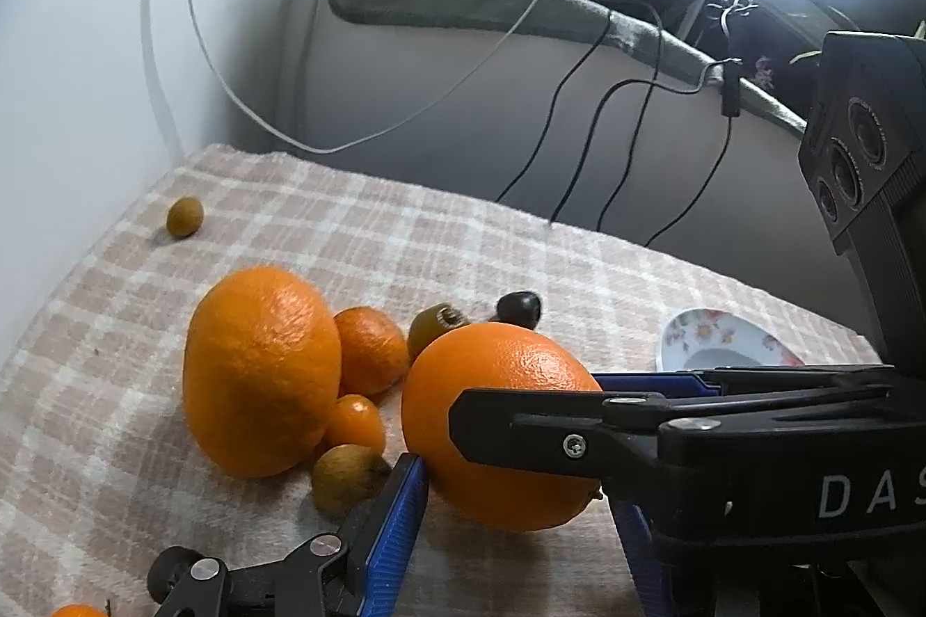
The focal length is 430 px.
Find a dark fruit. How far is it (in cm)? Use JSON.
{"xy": [520, 308], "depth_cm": 23.2}
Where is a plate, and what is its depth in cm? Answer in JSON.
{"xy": [698, 339], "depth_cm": 25.7}
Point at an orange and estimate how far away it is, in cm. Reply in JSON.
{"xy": [261, 358], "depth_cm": 10.7}
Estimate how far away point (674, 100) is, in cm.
39.3
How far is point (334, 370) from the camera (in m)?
0.14
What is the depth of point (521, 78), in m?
0.38
